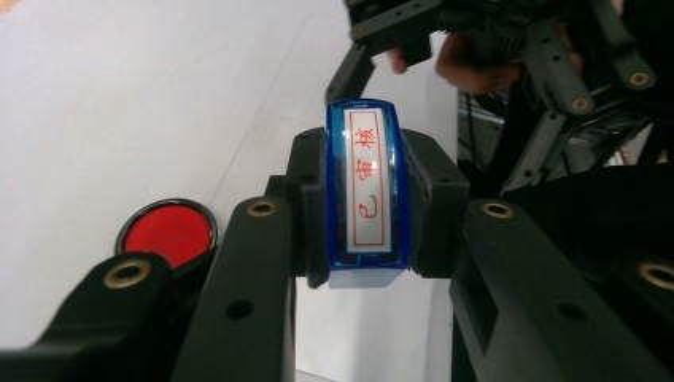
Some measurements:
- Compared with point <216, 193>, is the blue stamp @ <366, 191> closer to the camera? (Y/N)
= Y
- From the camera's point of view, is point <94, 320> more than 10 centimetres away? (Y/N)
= N
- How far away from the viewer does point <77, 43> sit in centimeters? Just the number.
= 35.5
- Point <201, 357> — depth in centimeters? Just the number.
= 4.6
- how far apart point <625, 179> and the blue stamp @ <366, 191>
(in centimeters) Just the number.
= 33.4
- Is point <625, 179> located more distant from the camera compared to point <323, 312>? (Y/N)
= Y
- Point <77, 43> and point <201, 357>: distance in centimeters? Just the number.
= 43.5
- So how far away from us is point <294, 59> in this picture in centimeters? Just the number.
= 38.7
